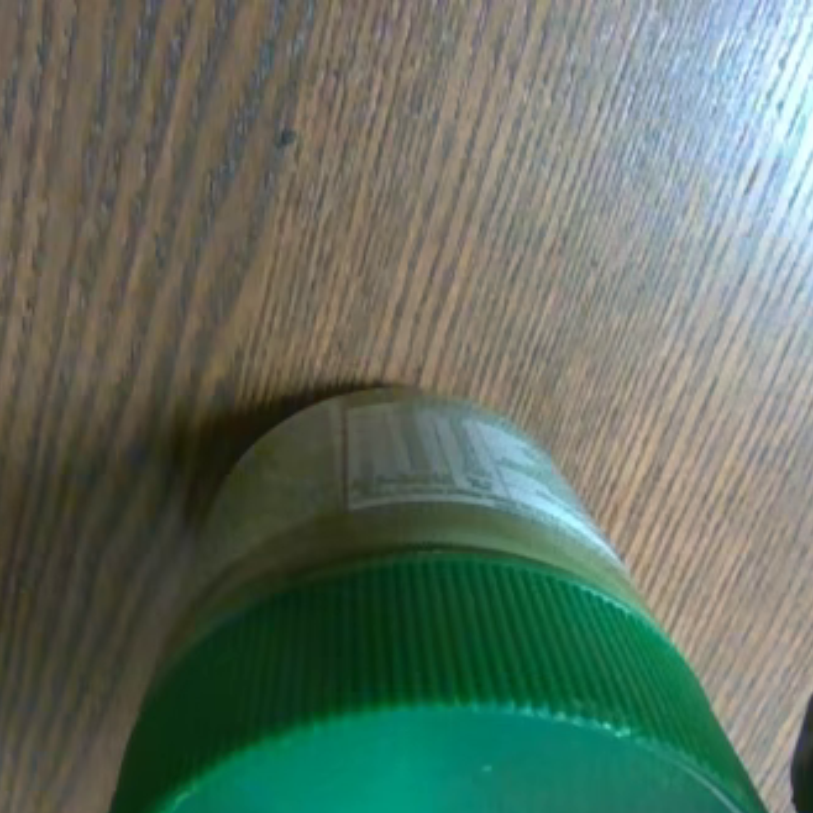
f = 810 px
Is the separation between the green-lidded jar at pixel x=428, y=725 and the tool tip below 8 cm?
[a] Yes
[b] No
a

